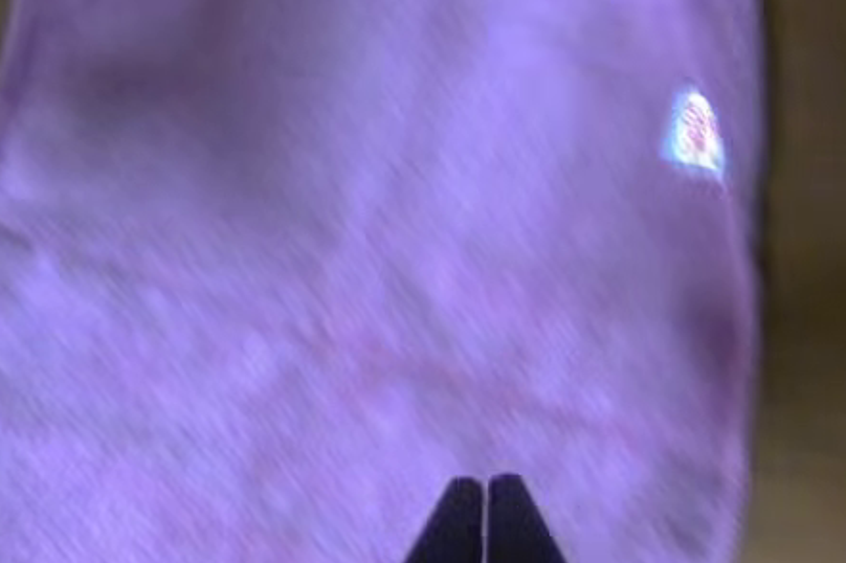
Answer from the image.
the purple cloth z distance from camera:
8 inches
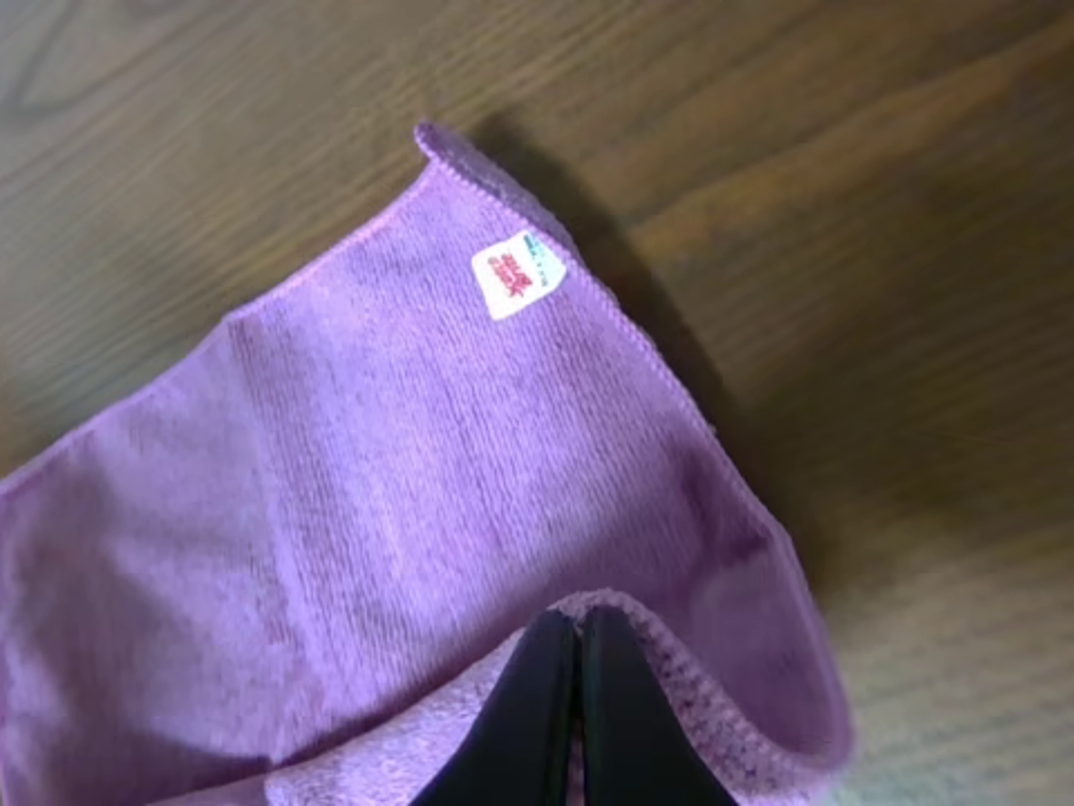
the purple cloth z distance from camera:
9 inches
